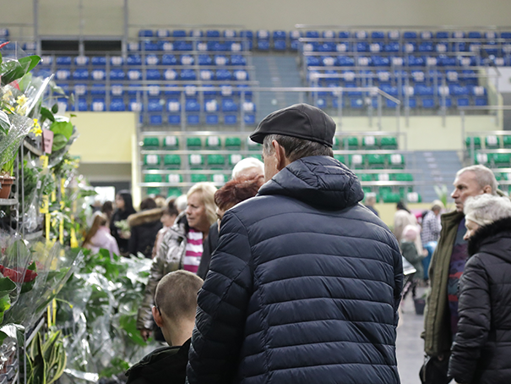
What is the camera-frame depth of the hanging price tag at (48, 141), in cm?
323.8
